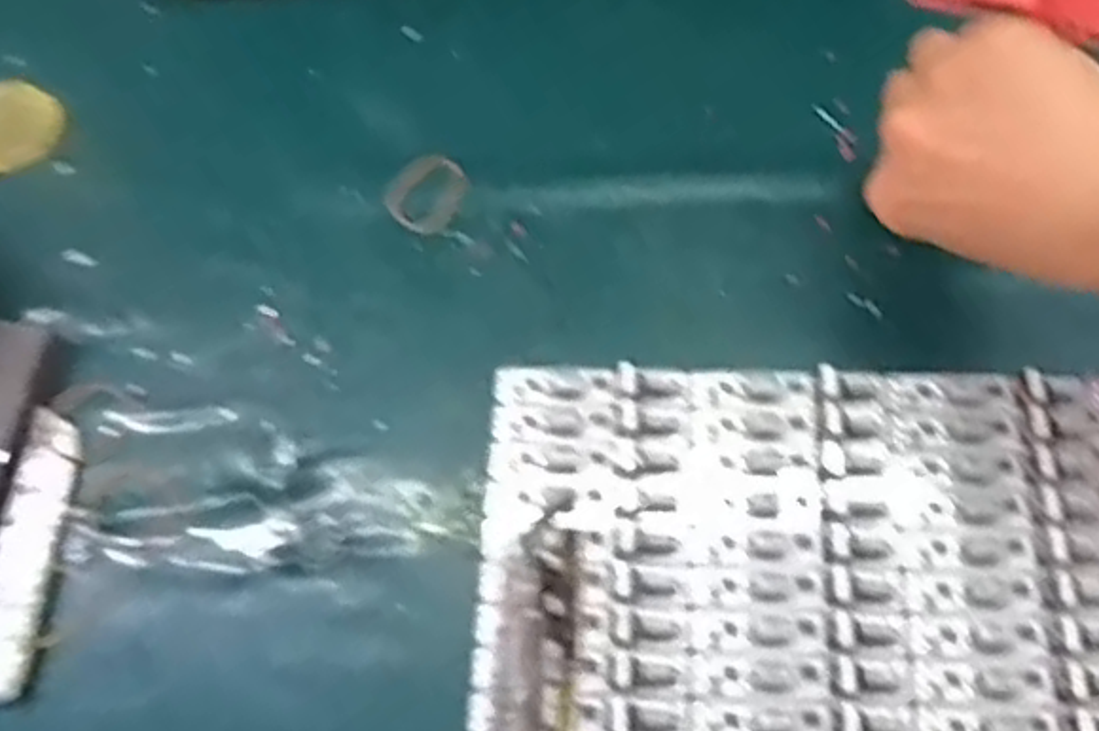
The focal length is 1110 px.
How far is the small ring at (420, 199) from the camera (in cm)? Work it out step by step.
Edges: (451, 158), (405, 229)
Real span: about 3.5 cm
Span in the image = sqrt((451 - 405)^2 + (229 - 158)^2) = 85 px
Distance = focal length * real span / span in the image = 1110 * 3.5 / 85 = 45.7 cm
